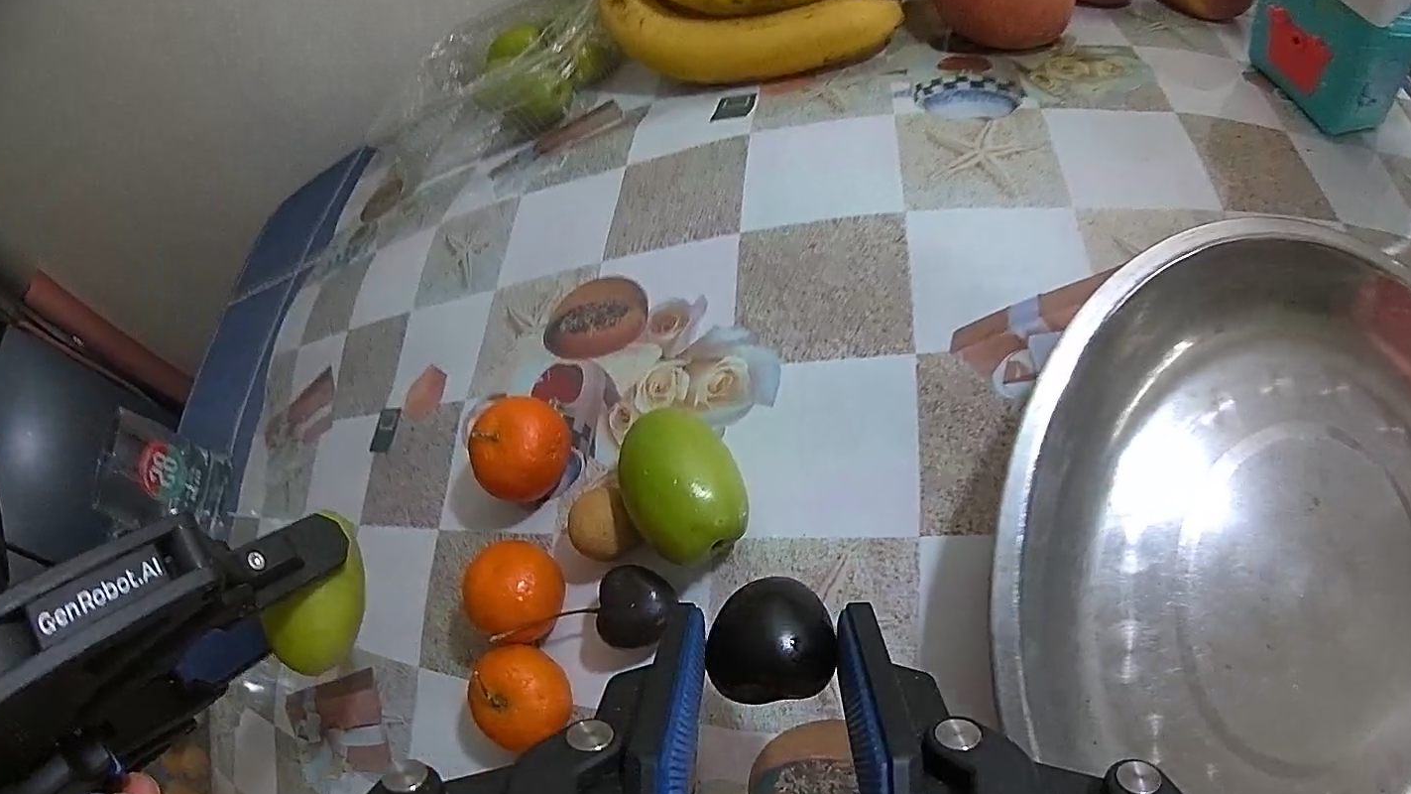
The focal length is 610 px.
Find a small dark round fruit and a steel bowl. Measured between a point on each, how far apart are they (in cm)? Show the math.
Small dark round fruit: at (768, 644), depth ≈ 11.3 cm
Steel bowl: at (1275, 569), depth ≈ 13.4 cm
Gap across the image ≈ 15.4 cm
Depth gap = 13.4 - 11.3 = 2.1 cm
Straight-line distance = √(gap across the image² + depth gap²) = √(15.4² + 2.1²) = 15.5 cm
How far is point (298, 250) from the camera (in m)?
0.41
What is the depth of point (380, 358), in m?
0.29
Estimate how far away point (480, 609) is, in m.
0.18
